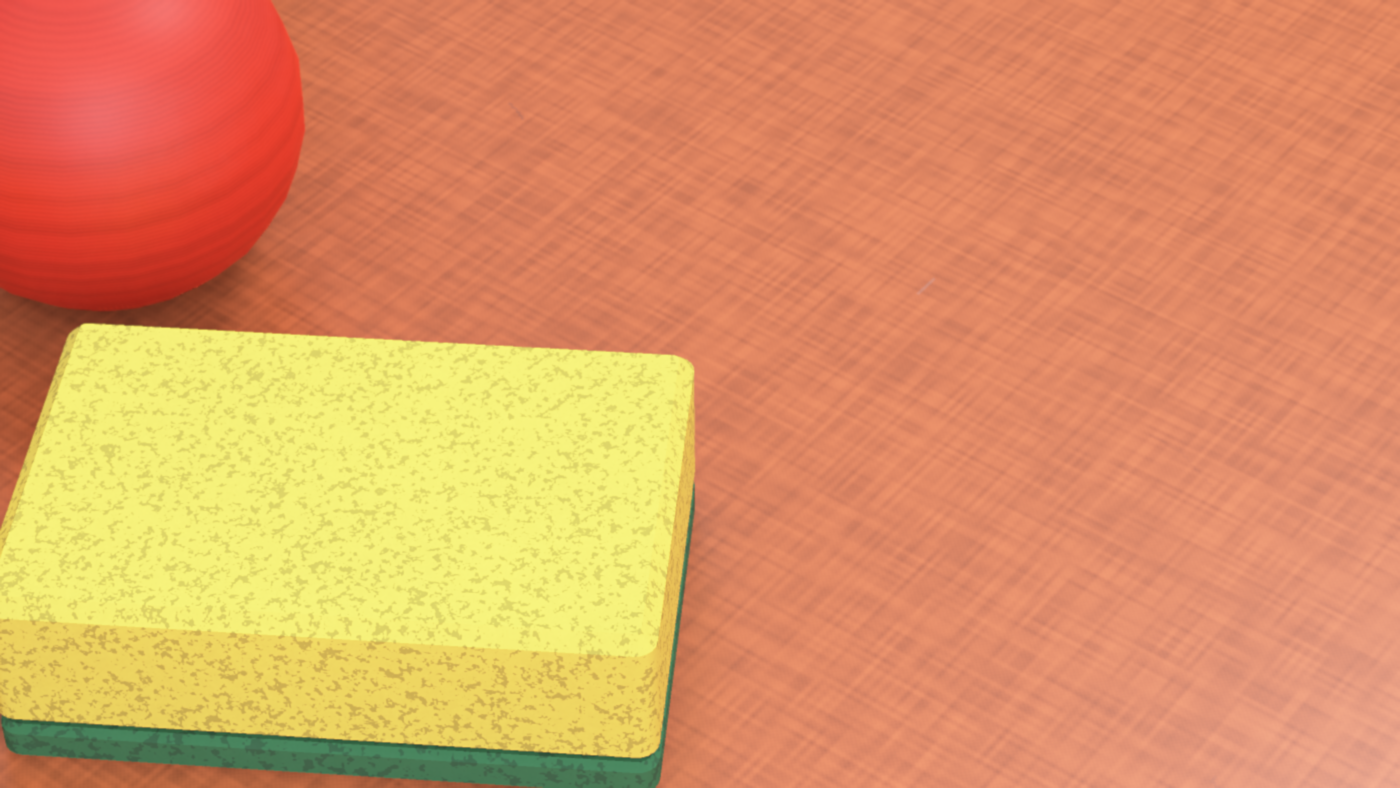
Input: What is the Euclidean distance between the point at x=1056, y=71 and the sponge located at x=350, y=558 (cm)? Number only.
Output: 17.7
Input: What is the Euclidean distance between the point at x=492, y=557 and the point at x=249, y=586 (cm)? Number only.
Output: 3.1
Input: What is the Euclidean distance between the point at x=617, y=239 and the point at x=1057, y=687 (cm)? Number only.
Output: 11.2
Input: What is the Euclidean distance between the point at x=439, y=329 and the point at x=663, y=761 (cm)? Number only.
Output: 9.3
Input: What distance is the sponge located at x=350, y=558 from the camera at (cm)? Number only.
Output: 42.0
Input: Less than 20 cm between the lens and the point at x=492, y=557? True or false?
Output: False.
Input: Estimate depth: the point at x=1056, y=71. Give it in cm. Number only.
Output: 54.4
